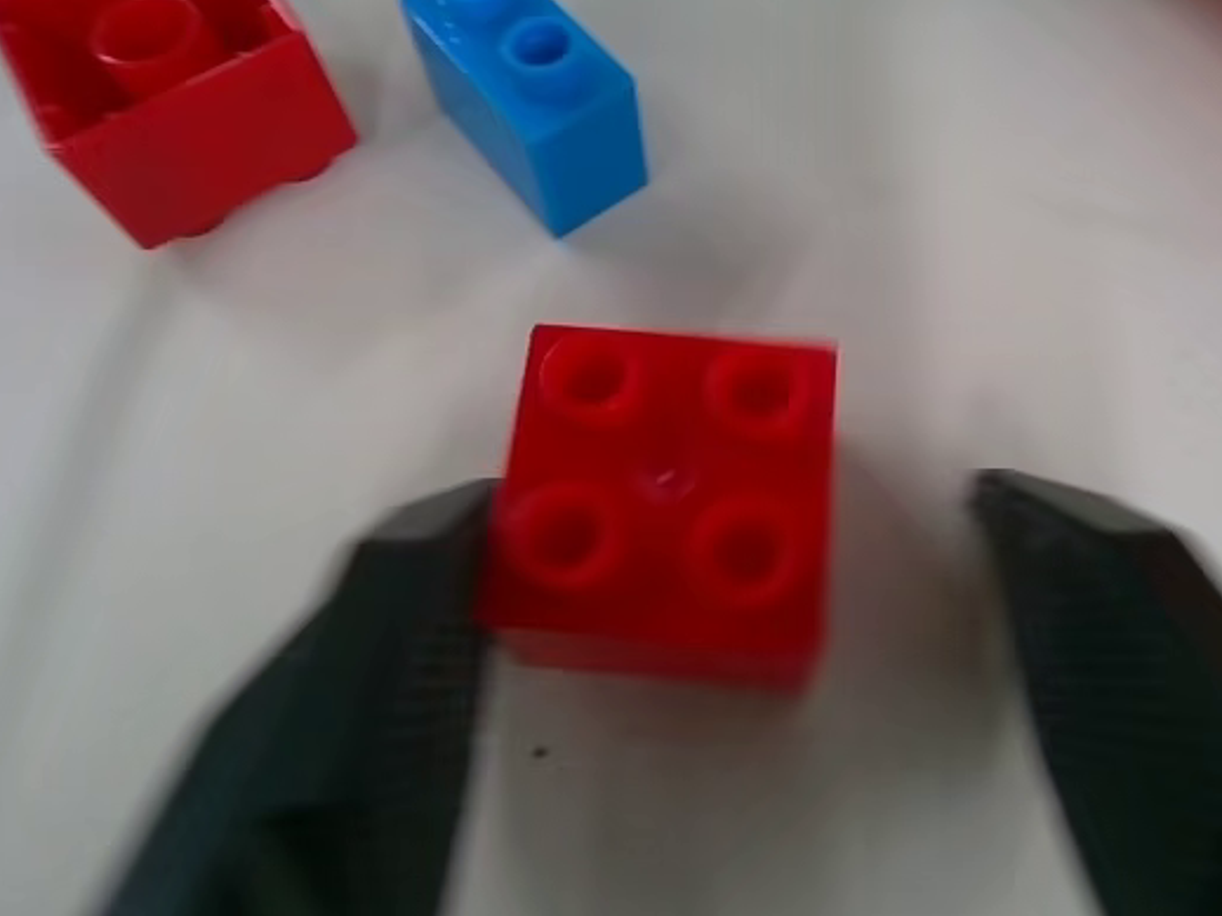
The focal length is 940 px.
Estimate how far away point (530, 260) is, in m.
0.126
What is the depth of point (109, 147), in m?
0.109
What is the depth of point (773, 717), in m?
0.097
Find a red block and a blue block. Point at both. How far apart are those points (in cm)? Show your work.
Red block: pixel (173, 78), depth ≈ 11.5 cm
Blue block: pixel (533, 90), depth ≈ 11.2 cm
Gap across the image ≈ 4.6 cm
Depth gap = 11.5 - 11.2 = 0.3 cm
Straight-line distance = √(gap across the image² + depth gap²) = √(4.6² + 0.3²) = 4.6 cm
